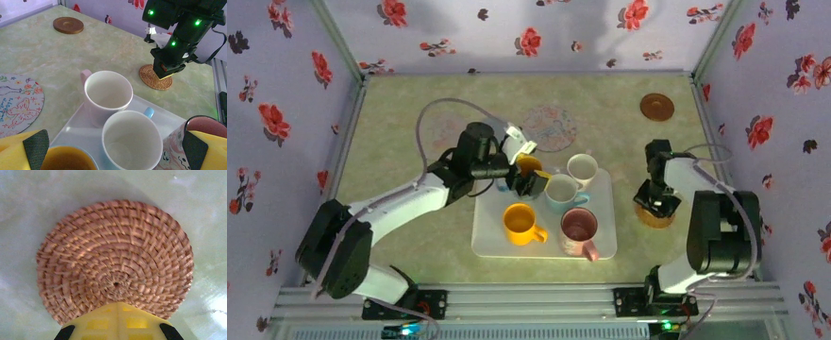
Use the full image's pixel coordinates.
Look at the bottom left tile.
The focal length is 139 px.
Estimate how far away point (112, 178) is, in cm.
7.6
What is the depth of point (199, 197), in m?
0.085
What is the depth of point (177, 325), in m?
0.121
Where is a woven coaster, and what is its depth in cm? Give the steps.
Location: (115, 260)
Opposite edges: (37, 265), (193, 256)
Apparent size = √((193 - 37)² + (265 - 256)²) = 156 px
Physical size ≈ 10.2 cm
Distance = focal length × physical size / apparent size = 139 × 10.2 / 156 = 9.1 cm
